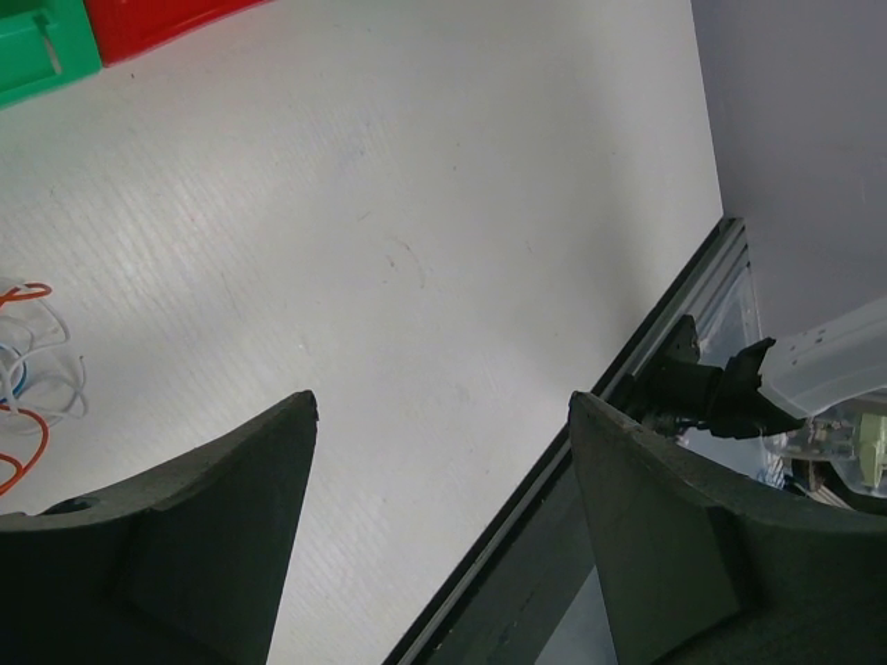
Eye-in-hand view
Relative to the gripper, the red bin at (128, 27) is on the left.
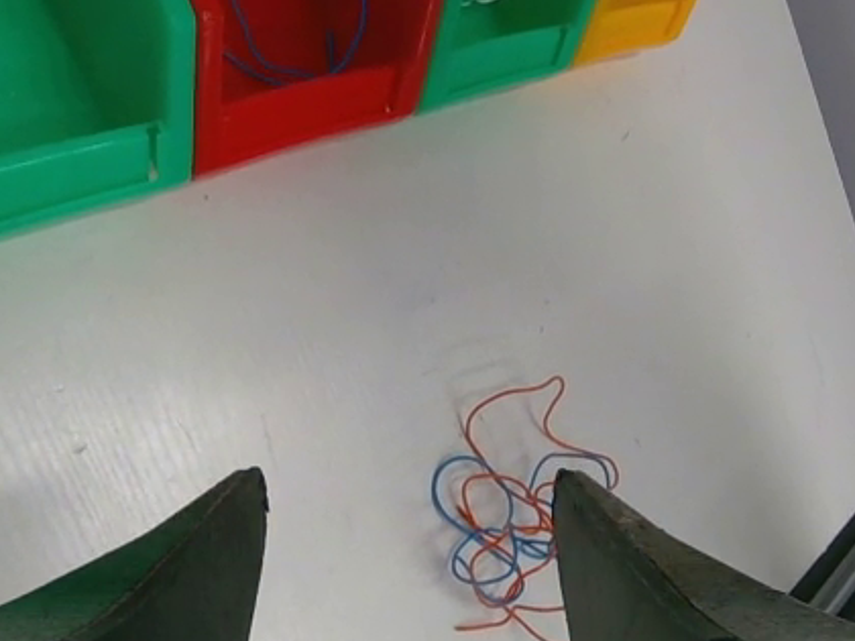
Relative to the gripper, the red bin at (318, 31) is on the left.
